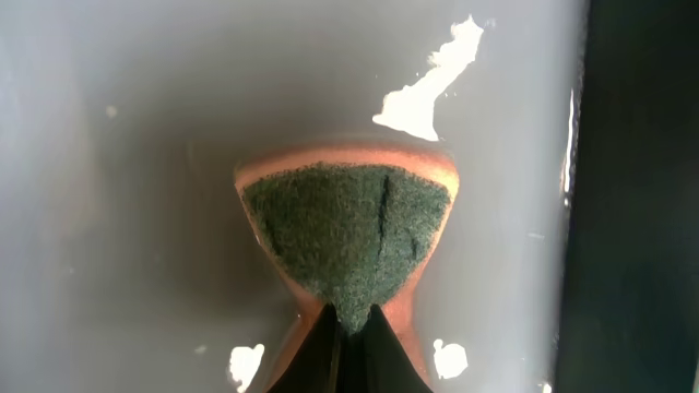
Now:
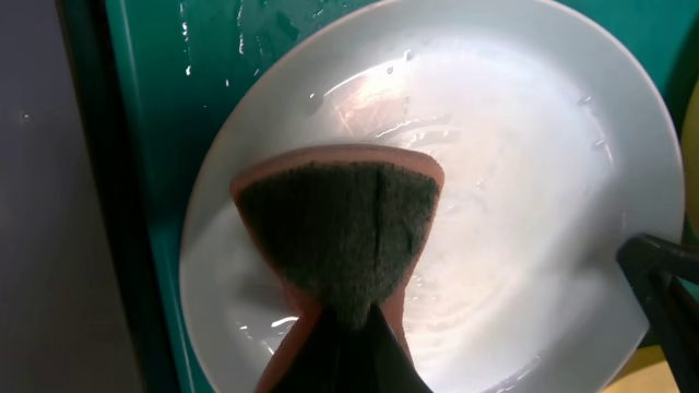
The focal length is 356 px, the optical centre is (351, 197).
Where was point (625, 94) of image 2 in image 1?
out of view
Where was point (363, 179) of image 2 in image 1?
moved
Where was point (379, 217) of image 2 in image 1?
moved
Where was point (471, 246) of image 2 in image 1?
out of view
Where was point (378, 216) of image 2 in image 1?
moved
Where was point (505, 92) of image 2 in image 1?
out of view
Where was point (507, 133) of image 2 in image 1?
out of view
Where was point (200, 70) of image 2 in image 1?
out of view
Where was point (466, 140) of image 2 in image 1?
out of view
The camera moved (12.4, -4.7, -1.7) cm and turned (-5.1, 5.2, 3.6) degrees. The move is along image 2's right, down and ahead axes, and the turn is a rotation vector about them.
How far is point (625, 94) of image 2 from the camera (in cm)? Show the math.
Match in image 1: out of view, so can't triangulate
Depth by eye ≈ 13.1 cm
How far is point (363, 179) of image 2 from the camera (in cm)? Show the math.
Match in image 1: it moved, so can't triangulate
Depth by eye ≈ 9.4 cm
